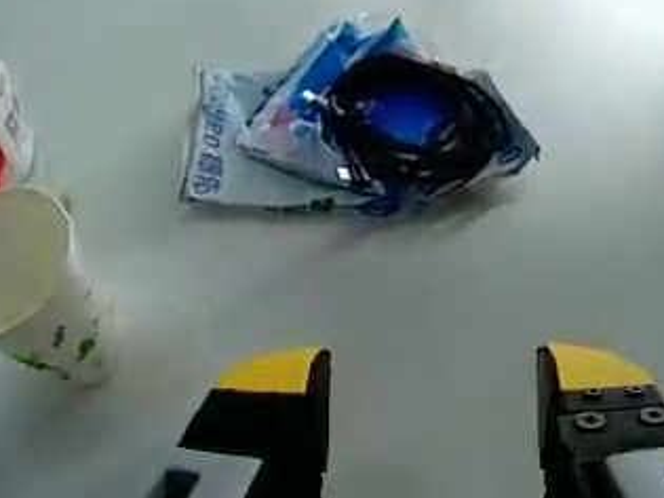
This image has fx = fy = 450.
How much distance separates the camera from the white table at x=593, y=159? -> 0.267 m.
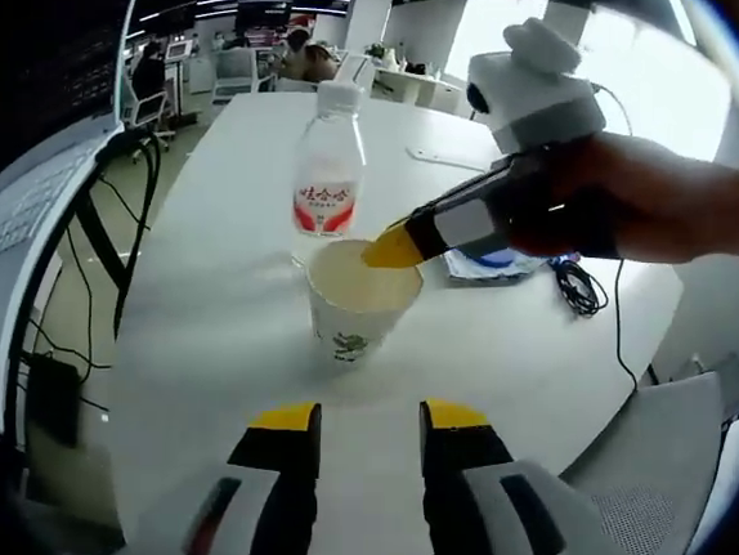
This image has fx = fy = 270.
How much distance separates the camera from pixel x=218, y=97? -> 1.768 m.
